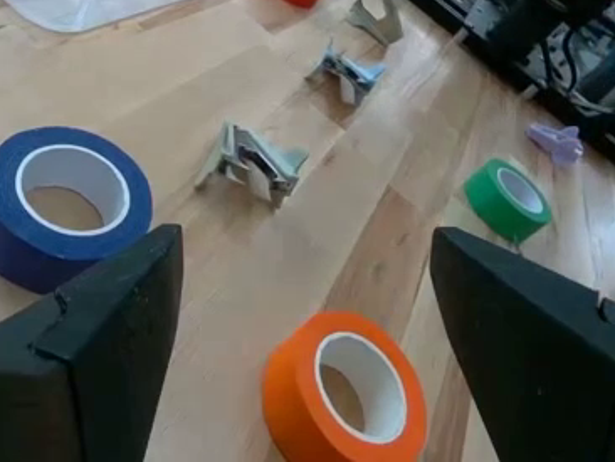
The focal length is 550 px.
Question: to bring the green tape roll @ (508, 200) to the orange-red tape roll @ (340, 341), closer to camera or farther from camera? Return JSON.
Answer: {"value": "closer"}

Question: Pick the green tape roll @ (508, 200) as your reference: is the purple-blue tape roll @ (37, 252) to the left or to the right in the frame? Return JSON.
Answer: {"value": "left"}

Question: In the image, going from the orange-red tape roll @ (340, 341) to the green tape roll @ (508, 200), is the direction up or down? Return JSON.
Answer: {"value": "up"}

